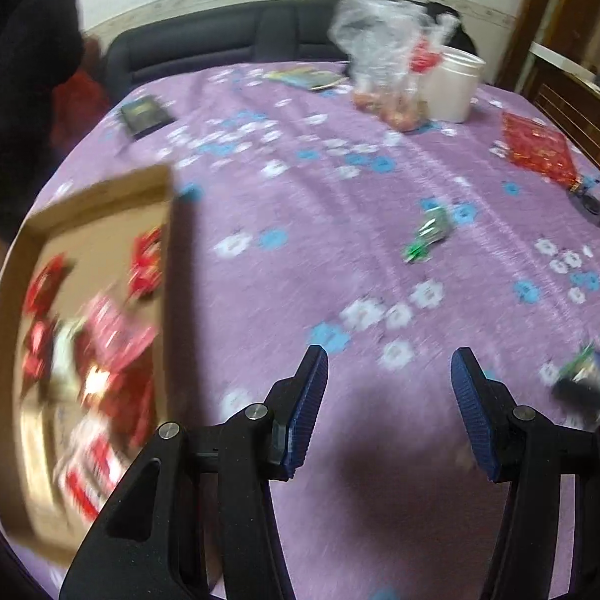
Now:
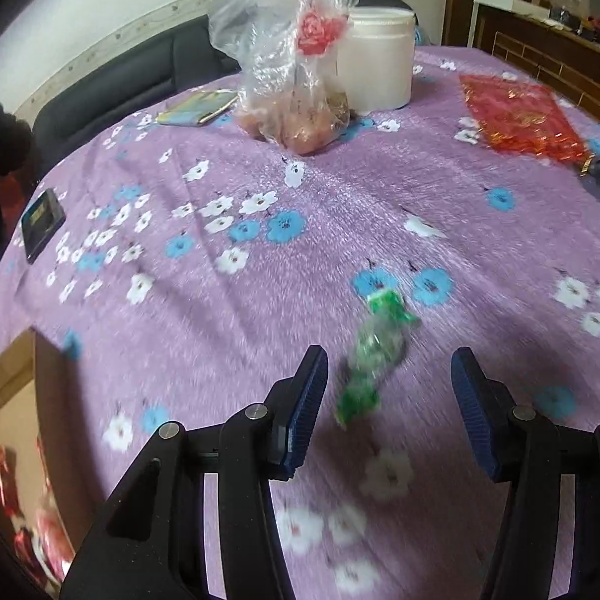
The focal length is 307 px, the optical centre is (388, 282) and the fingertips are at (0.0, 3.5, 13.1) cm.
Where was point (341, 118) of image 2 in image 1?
[421, 118]
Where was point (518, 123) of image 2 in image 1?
[534, 153]
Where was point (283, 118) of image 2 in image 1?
[387, 105]
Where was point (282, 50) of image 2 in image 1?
[397, 62]
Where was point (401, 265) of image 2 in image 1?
[449, 199]
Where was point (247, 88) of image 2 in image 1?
[367, 78]
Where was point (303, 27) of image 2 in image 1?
[415, 51]
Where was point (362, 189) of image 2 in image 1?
[434, 157]
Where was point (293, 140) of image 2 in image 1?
[390, 121]
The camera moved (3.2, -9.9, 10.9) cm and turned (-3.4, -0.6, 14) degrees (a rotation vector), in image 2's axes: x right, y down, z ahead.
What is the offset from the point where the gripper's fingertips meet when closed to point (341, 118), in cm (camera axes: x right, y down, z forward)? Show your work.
Match in image 1: (421, 118)
Lens distortion: too large to triangulate
Estimated depth ≈ 23.6 cm
Right of the camera ≈ -4.0 cm
Down from the camera ≈ -14.1 cm
From the fingertips = (right, down, depth) - fingertips = (-4.0, -14.1, 23.6) - (0.0, 3.5, 13.1) = (-4.0, -17.6, 10.5) cm
Would the fingertips close on that exact spot? no
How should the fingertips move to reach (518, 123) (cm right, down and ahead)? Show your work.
Match in image 1: (534, 153)
Lens distortion: too large to triangulate
Estimated depth ≈ 25.6 cm
Right of the camera ≈ 12.9 cm
Down from the camera ≈ -15.8 cm
From the fingertips = (right, down, depth) - fingertips = (12.9, -15.8, 25.6) - (0.0, 3.5, 13.1) = (12.9, -19.3, 12.5) cm
Would the fingertips close on that exact spot? no
